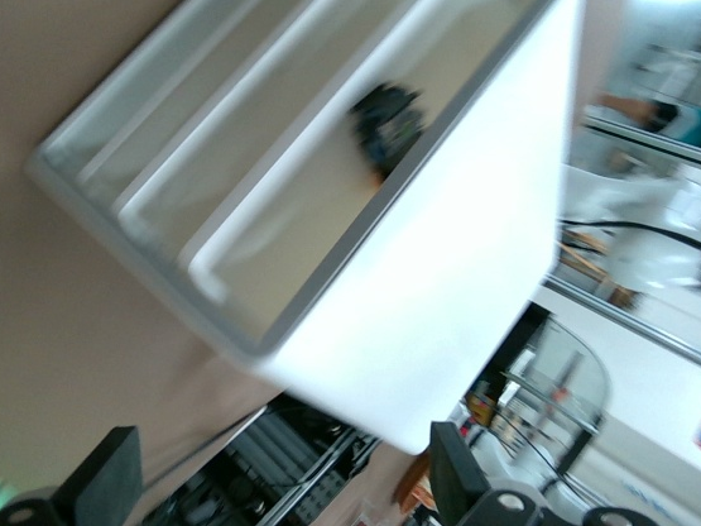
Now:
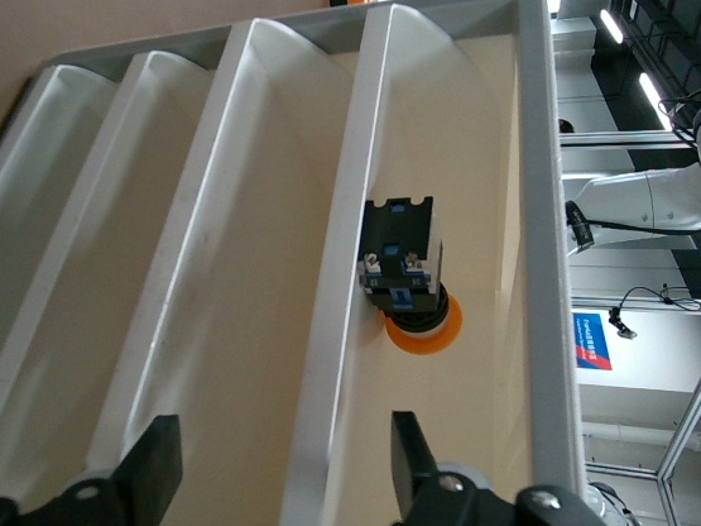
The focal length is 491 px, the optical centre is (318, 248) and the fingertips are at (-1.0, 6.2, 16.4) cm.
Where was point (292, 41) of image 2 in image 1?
out of view
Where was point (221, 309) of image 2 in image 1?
[272, 115]
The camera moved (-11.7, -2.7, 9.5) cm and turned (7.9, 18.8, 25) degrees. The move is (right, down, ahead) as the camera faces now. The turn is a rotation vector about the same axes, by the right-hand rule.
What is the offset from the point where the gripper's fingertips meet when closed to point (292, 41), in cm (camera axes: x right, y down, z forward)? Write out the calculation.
In image 1: out of view, so can't triangulate
Estimated depth ≈ 23.7 cm
Right of the camera = (x - centre x) * depth / focal length = (292 - 318) * 23.7 / 491 = -1.3 cm
Down from the camera = (y - centre y) * depth / focal length = (41 - 248) * 23.7 / 491 = -10.0 cm
Offset = (right, down, depth) - fingertips = (-1.3, -10.0, 23.7) - (-1.0, 6.2, 16.4) = (-0.3, -16.2, 7.3) cm
Is that point where the fingertips would close? no
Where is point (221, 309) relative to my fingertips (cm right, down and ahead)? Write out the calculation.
In image 1: (272, 115)
Lens distortion: small
Corrected for the turn = (272, 115) rotated by (-7.9, -18.8, -25) degrees = (63, 245)
Shift in x = 63 - 221 = -158 px
Pixels from centre = 63 - 318 = -255 px
Depth = (focal length * move right - pixels from centre * move ahead) / shift = (491 * (-11.7) - (-255) * 9.5) / (-158) = (-5744.7 - (-2422.5)) / (-158) = -3322.2 / (-158) = 21.0 cm
Right of the camera = (x - centre x) * depth / focal length = (221 - 318) * 21.0 / 491 = -4.1 cm
Down from the camera = (y - centre y) * depth / focal length = (309 - 248) * 21.0 / 491 = 2.6 cm
Offset = (right, down, depth) - fingertips = (-4.1, 2.6, 21.0) - (-1.0, 6.2, 16.4) = (-3.1, -3.6, 4.6) cm
Is that point where the fingertips would close? no
